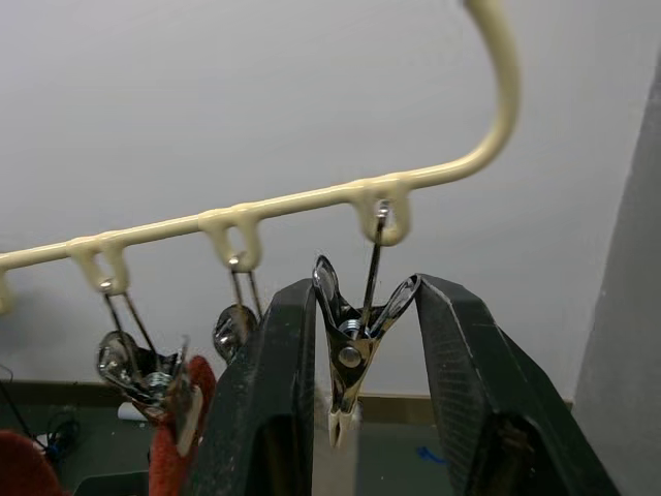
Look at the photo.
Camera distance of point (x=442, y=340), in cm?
Roughly 8.2 centimeters
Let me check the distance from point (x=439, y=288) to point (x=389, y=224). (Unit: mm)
Roughly 28 millimeters
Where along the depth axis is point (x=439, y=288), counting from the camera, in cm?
Roughly 8.9 centimeters
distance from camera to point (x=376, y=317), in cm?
Roughly 10.7 centimeters
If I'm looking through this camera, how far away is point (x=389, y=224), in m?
Roughly 0.112 meters
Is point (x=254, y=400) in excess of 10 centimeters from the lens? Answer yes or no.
No
